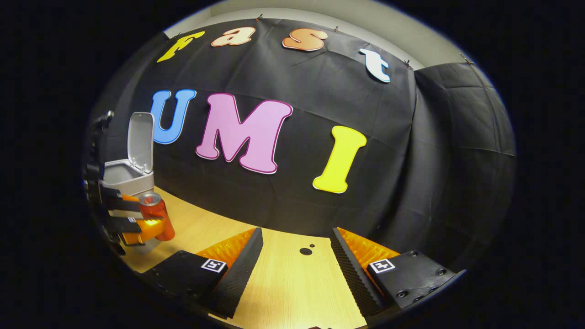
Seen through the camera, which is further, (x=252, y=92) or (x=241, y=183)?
(x=241, y=183)

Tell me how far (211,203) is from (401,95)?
120.3 centimetres

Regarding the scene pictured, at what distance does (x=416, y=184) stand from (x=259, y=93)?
0.90 m

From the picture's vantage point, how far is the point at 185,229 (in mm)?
419

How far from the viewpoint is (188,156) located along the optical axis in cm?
53.1

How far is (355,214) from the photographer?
688 mm

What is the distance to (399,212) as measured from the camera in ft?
2.02

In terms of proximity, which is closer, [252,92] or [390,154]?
[252,92]

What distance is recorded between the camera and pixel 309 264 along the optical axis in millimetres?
451

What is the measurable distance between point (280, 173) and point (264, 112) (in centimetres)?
28.7

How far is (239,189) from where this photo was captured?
0.60m

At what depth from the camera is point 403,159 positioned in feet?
2.10

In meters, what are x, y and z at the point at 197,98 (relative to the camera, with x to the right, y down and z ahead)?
(-0.416, -0.345, 0.460)

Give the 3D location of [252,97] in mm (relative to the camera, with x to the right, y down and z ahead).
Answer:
(-160, -318, 495)

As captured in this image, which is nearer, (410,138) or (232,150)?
(232,150)

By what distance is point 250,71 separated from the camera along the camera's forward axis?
0.46 m

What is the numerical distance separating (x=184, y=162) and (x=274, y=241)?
0.57m

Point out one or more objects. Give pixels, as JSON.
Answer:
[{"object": "garbage bin", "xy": [128, 178]}]
